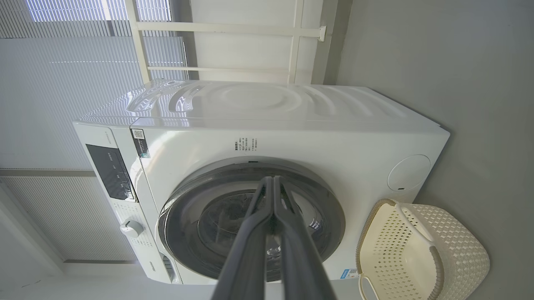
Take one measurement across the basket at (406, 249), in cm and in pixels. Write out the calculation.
Real span ≈ 29.9 cm
Edge pixels: (356, 249), (484, 249)
Span in pixels = 484 - 356 = 128 px
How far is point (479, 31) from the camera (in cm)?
38.1
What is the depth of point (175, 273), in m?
0.62
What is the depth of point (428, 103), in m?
0.52
